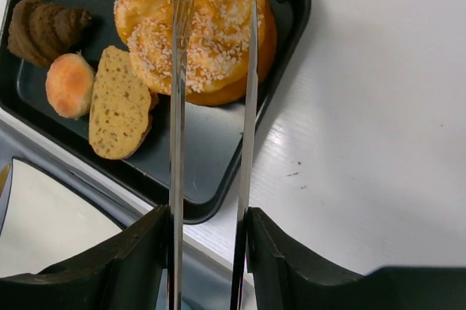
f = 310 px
With sorted(objs, key=lambda o: o.x), would the croissant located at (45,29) appear after or before a detection at the image's centre column?
A) after
B) before
-> B
If the image is split into two equal columns numbered 0 and 1 from the right, which holds the croissant, column 0 or column 1?
A) column 0
B) column 1
-> B
